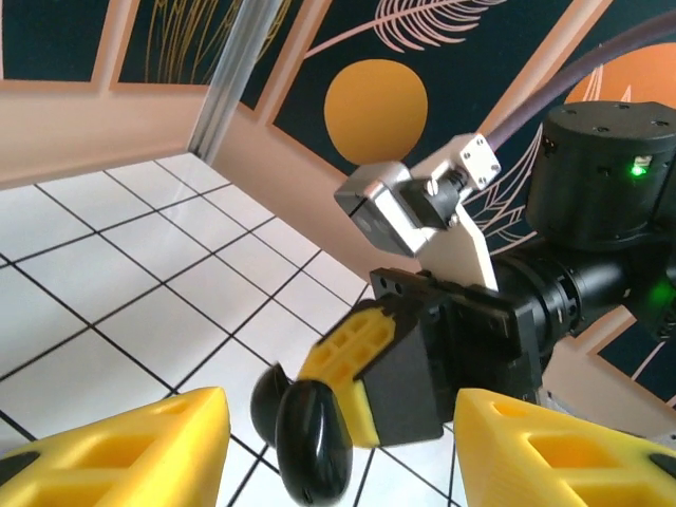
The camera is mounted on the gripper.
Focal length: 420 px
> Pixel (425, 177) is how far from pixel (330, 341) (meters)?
0.094
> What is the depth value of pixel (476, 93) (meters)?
0.639
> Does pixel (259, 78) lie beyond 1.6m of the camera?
no
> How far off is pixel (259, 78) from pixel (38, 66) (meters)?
0.368
